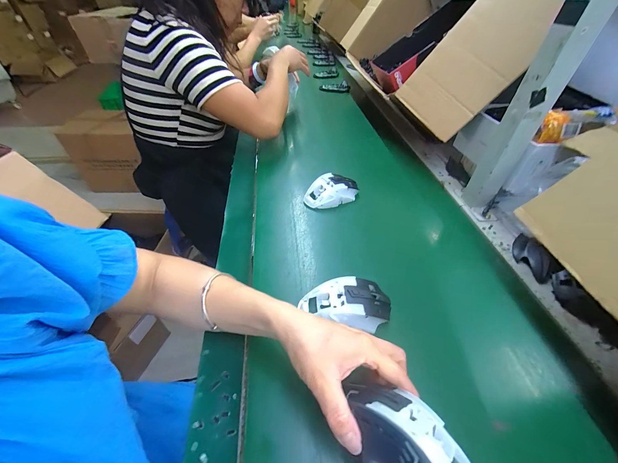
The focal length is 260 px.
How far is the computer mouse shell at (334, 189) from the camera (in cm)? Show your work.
Edges: (303, 198), (358, 188)
Real span ≈ 11.1 cm
Span in the image = √((358 − 303)² + (198 − 188)²) = 56 px
Distance = focal length × real span ÷ span in the image = 260 × 11.1 ÷ 56 = 51.5 cm
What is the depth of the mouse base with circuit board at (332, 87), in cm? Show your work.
Edges: (319, 89), (350, 86)
Real span ≈ 12.1 cm
Span in the image = √((350 − 319)² + (89 − 86)²) = 31 px
Distance = focal length × real span ÷ span in the image = 260 × 12.1 ÷ 31 = 101.5 cm
